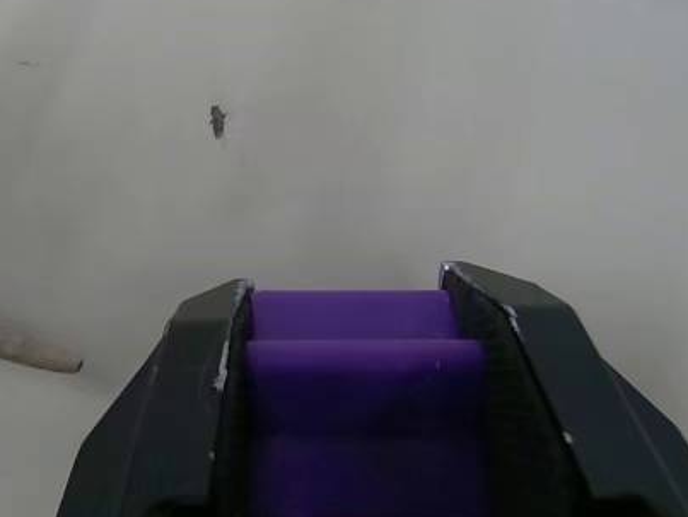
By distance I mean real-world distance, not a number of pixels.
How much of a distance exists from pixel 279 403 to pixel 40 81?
0.107 metres

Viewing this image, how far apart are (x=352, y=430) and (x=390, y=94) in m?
0.078

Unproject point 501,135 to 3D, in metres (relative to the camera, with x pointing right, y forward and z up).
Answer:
(0.030, 0.130, 0.023)

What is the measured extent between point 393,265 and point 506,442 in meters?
0.053

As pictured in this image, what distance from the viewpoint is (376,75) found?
0.138 meters

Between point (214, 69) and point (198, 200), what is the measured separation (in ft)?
0.105

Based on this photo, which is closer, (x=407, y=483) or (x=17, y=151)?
(x=407, y=483)

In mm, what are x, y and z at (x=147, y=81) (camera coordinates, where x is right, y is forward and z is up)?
(-43, 142, 39)

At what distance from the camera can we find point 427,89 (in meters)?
0.135

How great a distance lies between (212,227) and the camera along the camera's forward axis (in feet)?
0.417

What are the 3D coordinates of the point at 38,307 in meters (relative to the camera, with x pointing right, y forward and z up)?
(-0.057, 0.121, -0.009)

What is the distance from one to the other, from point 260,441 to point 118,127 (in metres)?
0.086

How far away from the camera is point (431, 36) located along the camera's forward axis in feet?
0.463

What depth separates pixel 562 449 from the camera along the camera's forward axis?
0.200 ft

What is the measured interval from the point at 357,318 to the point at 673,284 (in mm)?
60

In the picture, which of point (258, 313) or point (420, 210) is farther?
point (420, 210)

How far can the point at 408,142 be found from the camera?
0.430 feet

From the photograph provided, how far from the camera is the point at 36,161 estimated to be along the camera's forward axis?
0.444ft

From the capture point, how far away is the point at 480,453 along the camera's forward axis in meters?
0.080

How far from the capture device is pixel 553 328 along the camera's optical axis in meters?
0.072
